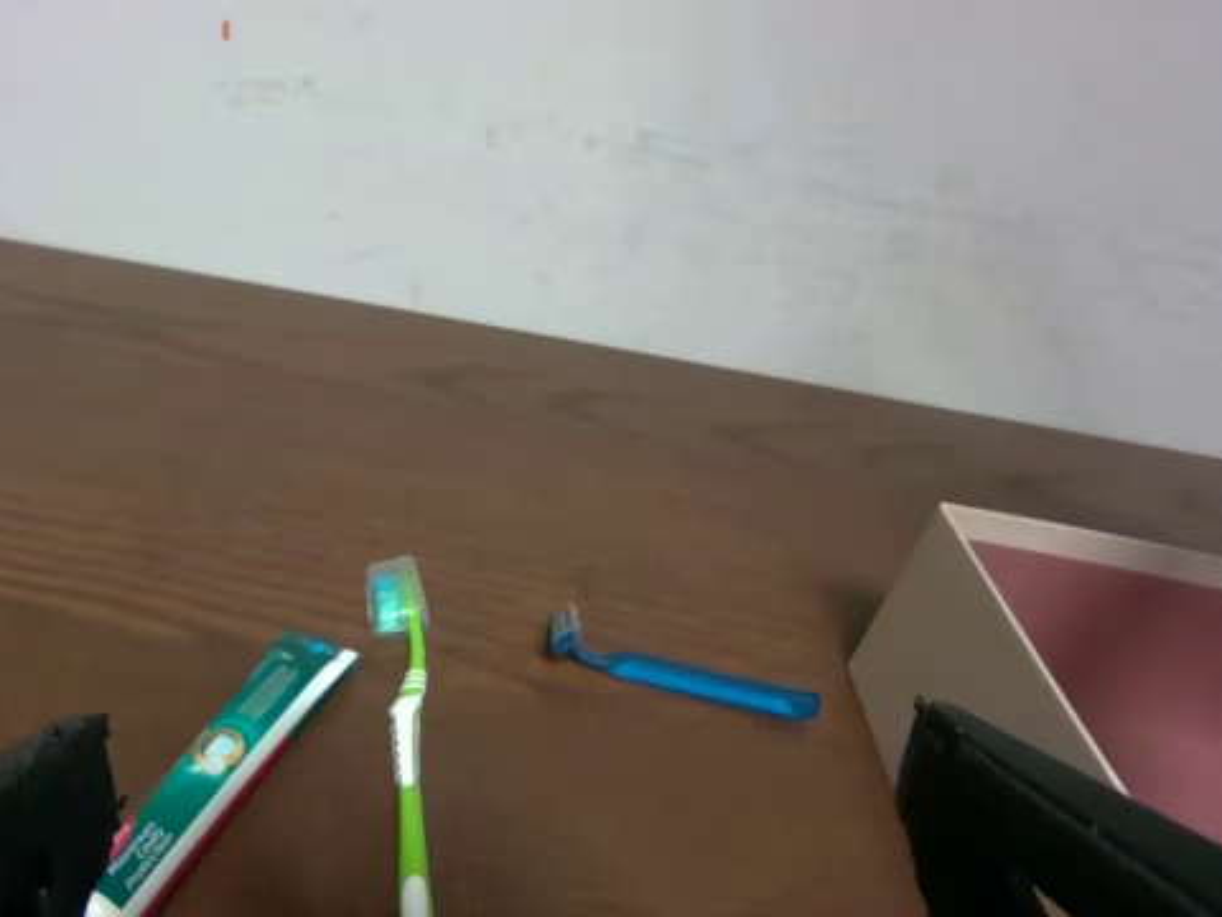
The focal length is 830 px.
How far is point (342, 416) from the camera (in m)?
0.471
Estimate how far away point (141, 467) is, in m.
0.399
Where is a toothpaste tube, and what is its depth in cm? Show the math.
Position in the image: (217, 773)
Endpoints: (185, 755), (240, 800)
Apparent span = sqrt((240 - 185)**2 + (800 - 755)**2) = 71 px
True span ~ 2.2 cm
Distance from the camera = focal length * true span / apparent span = 830 * 2.2 / 71 = 25.7 cm
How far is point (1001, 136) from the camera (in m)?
0.530
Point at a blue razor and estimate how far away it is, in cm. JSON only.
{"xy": [754, 696], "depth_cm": 33.0}
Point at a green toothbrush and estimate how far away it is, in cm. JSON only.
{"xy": [398, 612], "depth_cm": 33.0}
